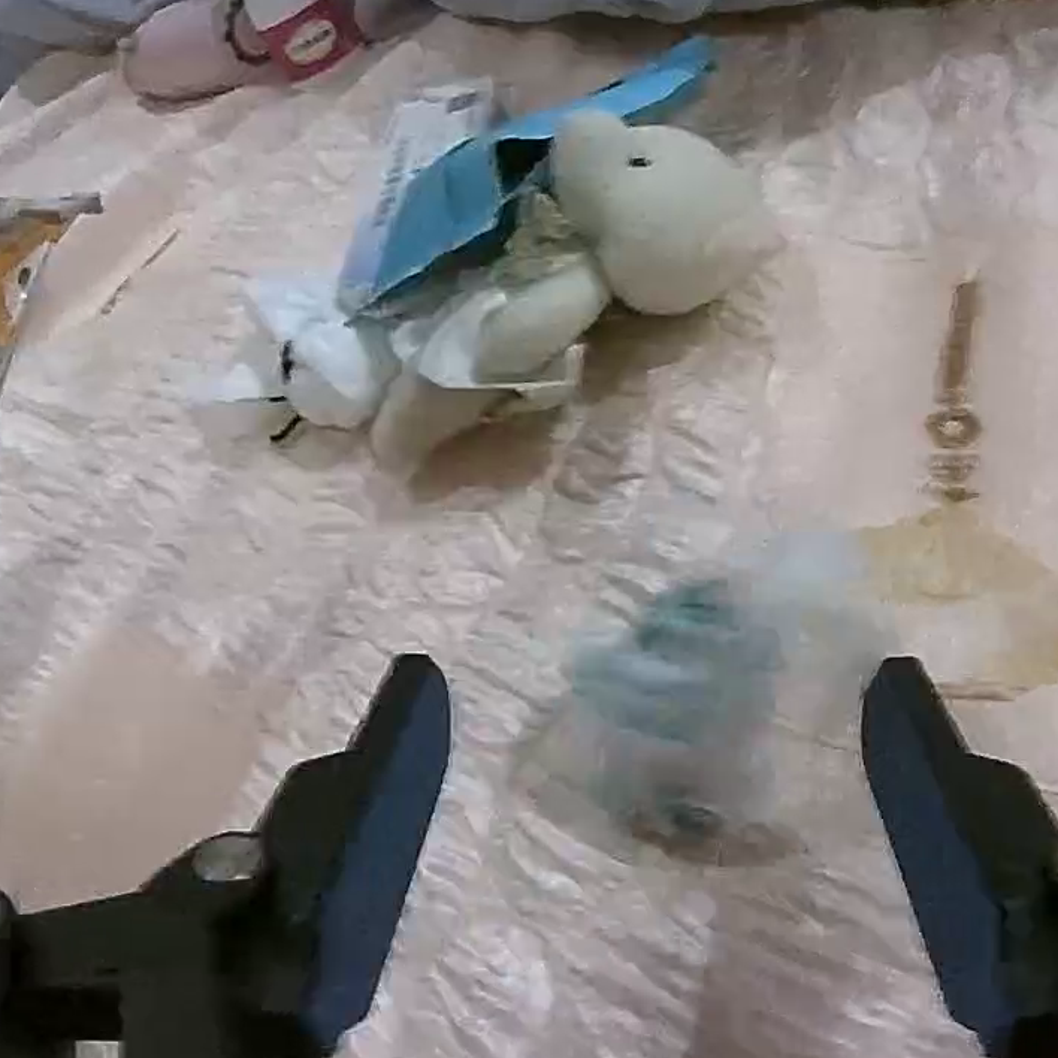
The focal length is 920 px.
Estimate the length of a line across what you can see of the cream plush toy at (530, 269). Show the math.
True span ≈ 10.0 cm
Edge pixels: (394, 346), (730, 159)
Span in pixels = √((730 - 394)² + (346 - 159)²) = 385 px
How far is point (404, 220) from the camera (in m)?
0.242
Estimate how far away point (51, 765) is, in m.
0.216
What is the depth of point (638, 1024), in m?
0.127
